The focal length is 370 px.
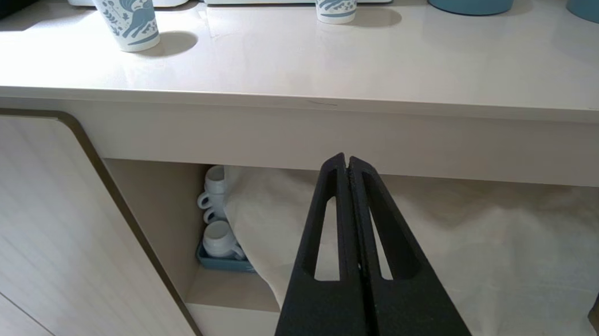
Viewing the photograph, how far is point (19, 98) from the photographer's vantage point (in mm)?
435

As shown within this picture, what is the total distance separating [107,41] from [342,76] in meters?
0.313

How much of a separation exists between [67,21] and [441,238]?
26.27 inches

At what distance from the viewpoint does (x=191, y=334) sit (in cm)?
80.6

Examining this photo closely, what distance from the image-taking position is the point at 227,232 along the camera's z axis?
0.763m

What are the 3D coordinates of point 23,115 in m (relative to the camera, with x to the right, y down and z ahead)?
(-0.314, -0.060, 0.442)

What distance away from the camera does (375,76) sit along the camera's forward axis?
39.3 cm

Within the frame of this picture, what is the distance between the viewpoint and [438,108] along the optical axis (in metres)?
0.355

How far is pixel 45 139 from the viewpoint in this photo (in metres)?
0.459

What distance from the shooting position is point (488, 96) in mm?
357

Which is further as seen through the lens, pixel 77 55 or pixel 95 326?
pixel 95 326

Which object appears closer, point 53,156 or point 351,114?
point 351,114

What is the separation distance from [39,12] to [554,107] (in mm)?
698

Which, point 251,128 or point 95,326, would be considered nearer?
point 251,128

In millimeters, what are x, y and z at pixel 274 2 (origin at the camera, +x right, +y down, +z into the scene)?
(-35, -241, 556)

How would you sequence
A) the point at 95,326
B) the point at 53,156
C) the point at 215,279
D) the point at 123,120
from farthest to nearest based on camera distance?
the point at 95,326 → the point at 215,279 → the point at 53,156 → the point at 123,120

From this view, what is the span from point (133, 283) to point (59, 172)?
27.3cm

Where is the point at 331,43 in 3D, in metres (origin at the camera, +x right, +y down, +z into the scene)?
(0.039, -0.150, 0.457)

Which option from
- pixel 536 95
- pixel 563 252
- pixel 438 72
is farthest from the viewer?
pixel 563 252

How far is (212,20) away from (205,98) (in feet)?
0.639

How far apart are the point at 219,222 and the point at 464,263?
0.481 metres

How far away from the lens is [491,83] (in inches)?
14.66

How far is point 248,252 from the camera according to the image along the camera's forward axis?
0.705m
